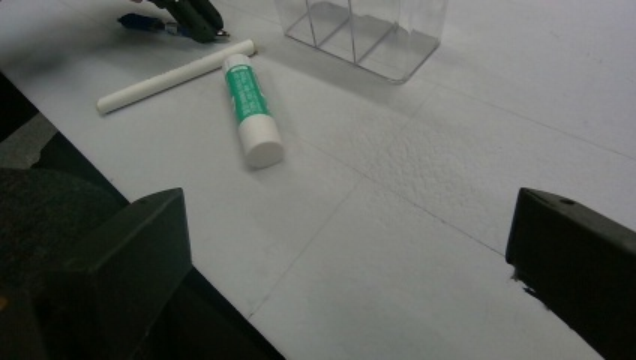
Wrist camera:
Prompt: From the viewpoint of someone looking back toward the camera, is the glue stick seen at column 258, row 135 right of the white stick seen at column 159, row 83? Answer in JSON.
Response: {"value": "no"}

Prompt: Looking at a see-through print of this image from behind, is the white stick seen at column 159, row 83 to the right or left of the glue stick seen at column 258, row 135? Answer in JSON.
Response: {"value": "right"}

